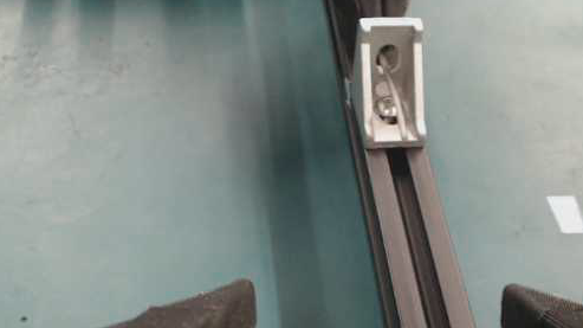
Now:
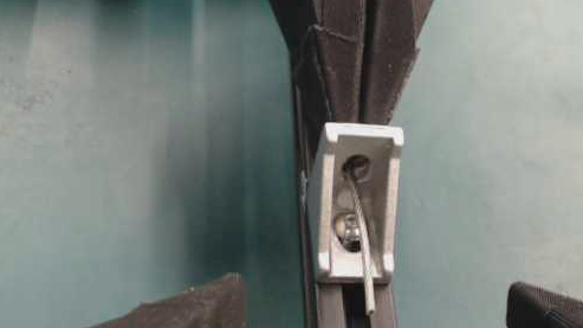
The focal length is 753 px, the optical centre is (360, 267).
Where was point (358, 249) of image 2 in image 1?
[396, 121]
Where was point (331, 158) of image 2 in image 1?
[367, 46]
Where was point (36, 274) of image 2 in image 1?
[141, 186]
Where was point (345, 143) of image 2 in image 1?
[377, 34]
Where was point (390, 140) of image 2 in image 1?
[412, 27]
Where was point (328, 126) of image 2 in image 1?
[361, 20]
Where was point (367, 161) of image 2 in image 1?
[395, 51]
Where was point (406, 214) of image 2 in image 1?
[435, 127]
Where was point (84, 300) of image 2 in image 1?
[181, 202]
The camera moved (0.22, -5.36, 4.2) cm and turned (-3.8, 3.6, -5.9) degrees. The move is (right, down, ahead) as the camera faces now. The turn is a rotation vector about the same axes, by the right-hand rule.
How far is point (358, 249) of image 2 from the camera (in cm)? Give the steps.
Match in image 1: (396, 121)
Lens distortion: small
Without the rotation = (396, 121) rotated by (3.8, -3.6, 5.9) degrees = (367, 71)
Parallax in y = 71 − 249 = -178 px
Pixels from centre = 71 − 267 = -196 px
Depth = (focal length × move down − pixels from centre × move ahead) ÷ parallax = (753 × (-5.36) − (-196) × 4.2) ÷ (-178) = (-4036.08 − (-823.2)) ÷ (-178) = -3212.88 ÷ (-178) = 18.0 cm
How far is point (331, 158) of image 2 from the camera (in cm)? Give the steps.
Match in image 1: (367, 46)
Lens distortion: small
Without the rotation = (367, 46) rotated by (3.8, -3.6, 5.9) degrees = (345, -10)
Parallax in y = -10 − 158 = -168 px
Pixels from centre = -10 − 267 = -277 px
Depth = (focal length × move down − pixels from centre × move ahead) ÷ parallax = (753 × (-5.36) − (-277) × 4.2) ÷ (-168) = (-4036.08 − (-1163.4)) ÷ (-168) = -2872.68 ÷ (-168) = 17.1 cm
